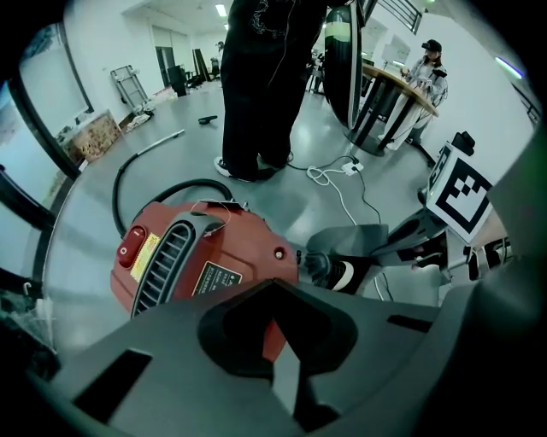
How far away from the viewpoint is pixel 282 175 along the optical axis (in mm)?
759

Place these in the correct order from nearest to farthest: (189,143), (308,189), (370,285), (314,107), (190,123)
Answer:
(370,285), (308,189), (189,143), (190,123), (314,107)

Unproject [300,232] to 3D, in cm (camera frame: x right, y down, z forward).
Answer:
(12.9, 7.6, 59.0)

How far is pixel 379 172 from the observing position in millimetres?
933

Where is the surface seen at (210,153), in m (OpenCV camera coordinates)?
(-0.442, -0.452, 0.821)

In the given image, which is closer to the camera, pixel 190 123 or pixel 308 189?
pixel 308 189

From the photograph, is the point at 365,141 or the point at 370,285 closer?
the point at 370,285

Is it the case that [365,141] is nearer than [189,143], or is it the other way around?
[189,143]

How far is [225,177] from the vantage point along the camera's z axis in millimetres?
713

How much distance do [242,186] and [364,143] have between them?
1.461m

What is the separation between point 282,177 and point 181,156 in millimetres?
763

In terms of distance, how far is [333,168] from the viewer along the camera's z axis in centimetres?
85.1

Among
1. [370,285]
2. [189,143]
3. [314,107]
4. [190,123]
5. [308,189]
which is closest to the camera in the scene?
[370,285]

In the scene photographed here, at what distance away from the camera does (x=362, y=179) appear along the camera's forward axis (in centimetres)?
83.8

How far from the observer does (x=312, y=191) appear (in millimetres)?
719

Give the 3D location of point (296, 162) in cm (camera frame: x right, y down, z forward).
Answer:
(16.0, -36.6, 83.5)

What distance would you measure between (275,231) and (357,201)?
55.9 centimetres

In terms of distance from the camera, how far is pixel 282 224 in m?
0.602

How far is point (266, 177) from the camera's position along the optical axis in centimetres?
72.7

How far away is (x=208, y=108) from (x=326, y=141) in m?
1.516

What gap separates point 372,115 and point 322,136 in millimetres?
677

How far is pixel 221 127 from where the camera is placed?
1.020m

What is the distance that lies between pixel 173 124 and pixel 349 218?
1954mm
